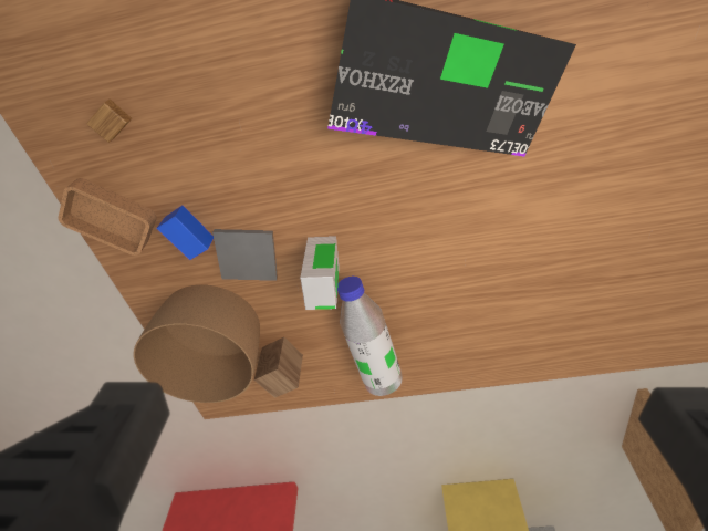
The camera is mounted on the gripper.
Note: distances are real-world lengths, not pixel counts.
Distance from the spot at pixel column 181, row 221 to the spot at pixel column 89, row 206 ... 109 mm
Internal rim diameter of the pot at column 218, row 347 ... 136 mm
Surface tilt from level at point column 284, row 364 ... 89°
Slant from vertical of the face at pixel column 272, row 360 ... 0°
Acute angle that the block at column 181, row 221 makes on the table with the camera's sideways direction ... 57°
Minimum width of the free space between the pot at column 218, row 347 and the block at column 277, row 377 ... 8 mm
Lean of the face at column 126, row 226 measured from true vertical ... 90°
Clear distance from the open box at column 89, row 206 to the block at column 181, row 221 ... 10 mm
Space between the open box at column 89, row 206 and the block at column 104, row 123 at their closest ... 61 mm
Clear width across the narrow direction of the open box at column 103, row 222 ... 46 mm
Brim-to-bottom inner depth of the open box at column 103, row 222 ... 17 mm
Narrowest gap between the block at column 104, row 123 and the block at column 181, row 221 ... 89 mm
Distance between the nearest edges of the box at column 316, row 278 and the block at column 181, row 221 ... 108 mm
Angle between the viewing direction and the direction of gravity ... 36°
